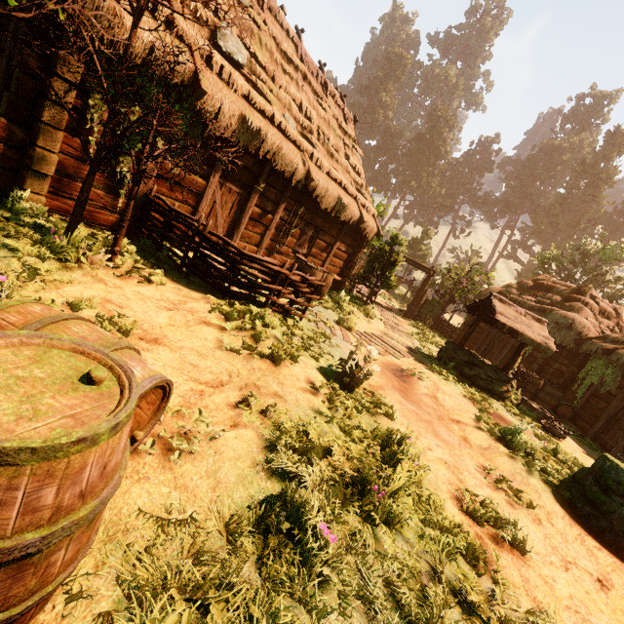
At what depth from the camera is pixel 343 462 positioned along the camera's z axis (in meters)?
2.93

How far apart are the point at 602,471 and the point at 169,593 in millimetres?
6426

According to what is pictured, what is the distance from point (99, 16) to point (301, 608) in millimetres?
7413

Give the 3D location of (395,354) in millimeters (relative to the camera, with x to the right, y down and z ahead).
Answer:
(2474, 1258, 9258)

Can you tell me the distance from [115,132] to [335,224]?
818cm

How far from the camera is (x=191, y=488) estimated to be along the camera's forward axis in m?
2.15

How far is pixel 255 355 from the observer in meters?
4.45

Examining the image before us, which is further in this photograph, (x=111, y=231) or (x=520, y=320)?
(x=520, y=320)

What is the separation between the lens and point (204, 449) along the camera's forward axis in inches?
98.9

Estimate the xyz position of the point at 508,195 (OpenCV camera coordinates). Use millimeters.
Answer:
(33551, -19897, 53281)

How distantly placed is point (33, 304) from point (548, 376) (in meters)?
19.8

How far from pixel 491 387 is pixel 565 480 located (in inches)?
176

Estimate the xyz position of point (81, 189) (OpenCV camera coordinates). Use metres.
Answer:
(-3.42, -1.81, 4.62)

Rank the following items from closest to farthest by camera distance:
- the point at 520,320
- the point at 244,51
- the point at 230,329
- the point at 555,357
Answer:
the point at 230,329 < the point at 244,51 < the point at 520,320 < the point at 555,357

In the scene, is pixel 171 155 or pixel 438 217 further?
pixel 438 217

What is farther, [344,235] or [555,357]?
[555,357]

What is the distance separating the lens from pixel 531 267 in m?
50.7

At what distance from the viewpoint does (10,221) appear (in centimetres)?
447

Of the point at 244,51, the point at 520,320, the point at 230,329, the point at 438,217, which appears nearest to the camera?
the point at 230,329

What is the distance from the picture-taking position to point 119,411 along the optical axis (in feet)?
3.74

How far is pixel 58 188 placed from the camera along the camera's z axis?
5656 millimetres

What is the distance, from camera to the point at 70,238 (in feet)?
14.5

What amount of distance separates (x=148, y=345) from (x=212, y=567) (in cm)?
252
